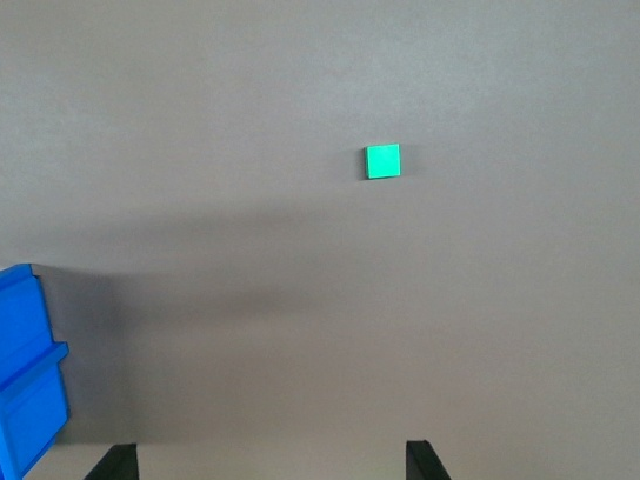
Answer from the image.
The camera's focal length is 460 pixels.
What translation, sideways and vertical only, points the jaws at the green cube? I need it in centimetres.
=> right 10.4 and up 16.0
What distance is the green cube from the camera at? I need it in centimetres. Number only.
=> 51.2
